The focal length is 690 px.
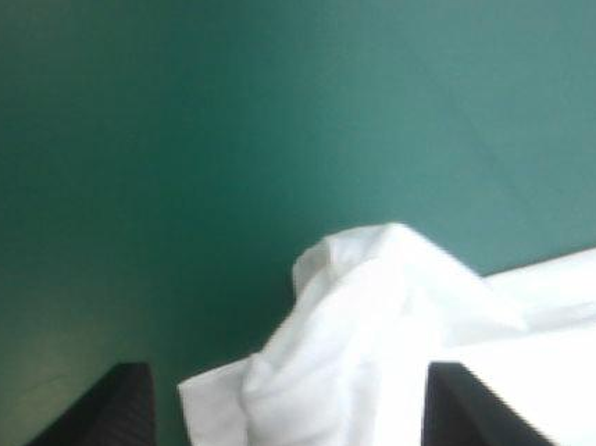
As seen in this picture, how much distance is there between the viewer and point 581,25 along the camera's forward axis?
245mm

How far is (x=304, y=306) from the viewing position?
0.238m

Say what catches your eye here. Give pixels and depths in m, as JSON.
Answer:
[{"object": "T-shirt", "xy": [350, 403], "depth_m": 0.228}]

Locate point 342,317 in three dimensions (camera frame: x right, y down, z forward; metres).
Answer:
(0.015, 0.032, 0.235)

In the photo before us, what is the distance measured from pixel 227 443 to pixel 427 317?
8.4 cm

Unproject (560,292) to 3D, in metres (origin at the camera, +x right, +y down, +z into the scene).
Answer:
(0.093, 0.025, 0.247)

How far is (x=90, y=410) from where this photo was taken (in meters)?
0.096

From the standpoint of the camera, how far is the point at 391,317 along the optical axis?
0.783 ft

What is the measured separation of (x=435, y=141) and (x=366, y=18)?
50 mm

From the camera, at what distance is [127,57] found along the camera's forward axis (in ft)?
0.822

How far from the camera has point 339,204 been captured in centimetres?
24.9

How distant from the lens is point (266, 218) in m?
0.249

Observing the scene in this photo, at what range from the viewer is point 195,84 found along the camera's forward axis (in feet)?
0.820

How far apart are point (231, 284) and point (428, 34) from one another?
0.114 meters

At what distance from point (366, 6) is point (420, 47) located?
2.4 cm
